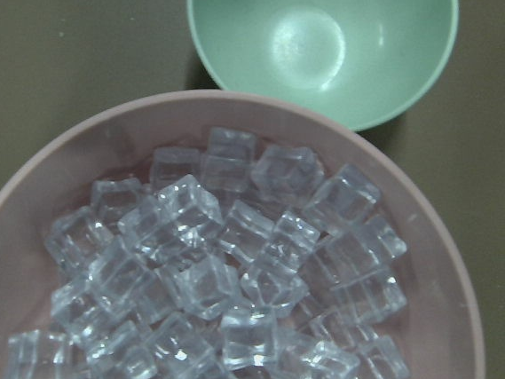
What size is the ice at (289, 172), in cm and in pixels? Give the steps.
Physical span ≈ 2.9 cm
Edges: (263, 154), (314, 190)
Apparent span = sqrt((314 - 263)^2 + (190 - 154)^2) = 62 px
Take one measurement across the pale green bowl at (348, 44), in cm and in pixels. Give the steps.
Physical span ≈ 12.6 cm
Edges: (197, 50), (451, 50)
Apparent span = 451 - 197 = 254 px
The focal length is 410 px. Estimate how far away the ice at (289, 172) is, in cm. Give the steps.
Depth = focal length * physical span / apparent span = 410 * 2.9 / 62 = 19.2 cm
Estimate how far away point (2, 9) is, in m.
0.27
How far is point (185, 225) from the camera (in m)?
0.19
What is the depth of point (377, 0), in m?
0.24
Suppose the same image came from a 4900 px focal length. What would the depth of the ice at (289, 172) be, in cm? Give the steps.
Depth = focal length * physical span / apparent span = 4900 * 2.9 / 62 = 229.2 cm
